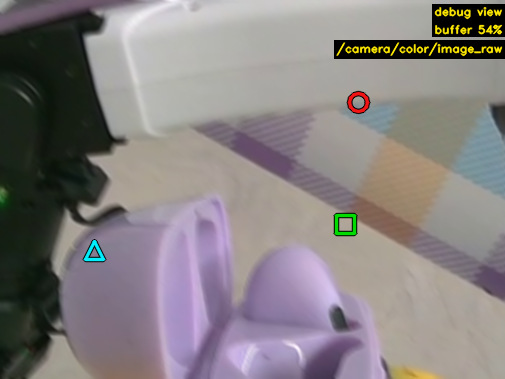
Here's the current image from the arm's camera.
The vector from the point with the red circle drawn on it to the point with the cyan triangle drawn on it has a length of 215 millimeters.
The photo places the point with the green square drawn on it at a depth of 739 millimeters.
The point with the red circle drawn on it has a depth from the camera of 275 millimeters.
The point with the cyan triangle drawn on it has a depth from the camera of 74 millimeters.
